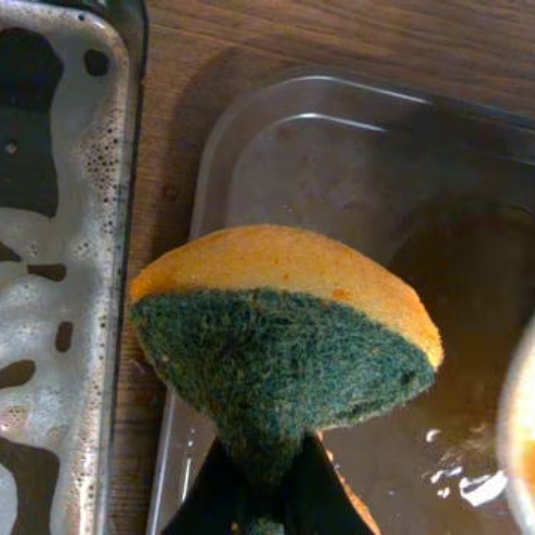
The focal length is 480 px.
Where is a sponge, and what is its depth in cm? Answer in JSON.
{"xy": [289, 335], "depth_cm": 7.2}
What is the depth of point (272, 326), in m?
0.071
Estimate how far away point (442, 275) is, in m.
0.212
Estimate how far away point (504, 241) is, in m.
0.219
